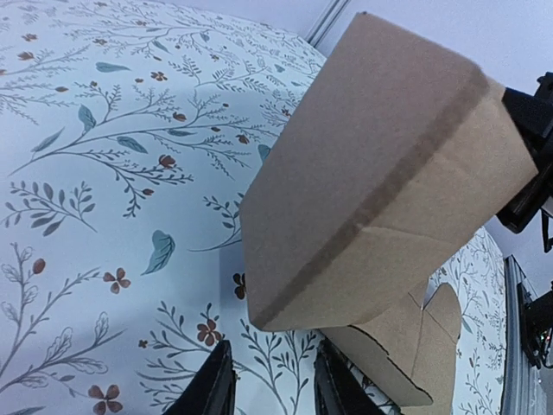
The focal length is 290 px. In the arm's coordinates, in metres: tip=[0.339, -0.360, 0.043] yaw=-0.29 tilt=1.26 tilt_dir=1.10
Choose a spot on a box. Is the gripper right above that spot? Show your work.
Box: at (379, 173)
Spot straight below the gripper: (227, 373)
Offset right in the image ≈ -0.009 m, after correcting for the viewing angle (in raw pixels, the point is right of the landing spot)
Offset up in the image ≈ 0.023 m
Image right, in the arm's axes = (cos(yaw), sin(yaw)) = (cos(-0.29), sin(-0.29)) = (0.958, -0.286)
Image up, in the arm's axes = (-sin(yaw), cos(yaw)) = (0.286, 0.958)
Move = offset right * image right + offset up * image up = -0.009 * (0.958, -0.286) + 0.023 * (0.286, 0.958) = (-0.002, 0.025) m
New position = tip + move = (0.339, -0.360) + (-0.002, 0.025) = (0.337, -0.335) m
Distance to move = sqrt((-0.002)^2 + 0.025^2) = 0.025 m
Lined up (within 0.02 m)? 0.025 >= 0.02, so no
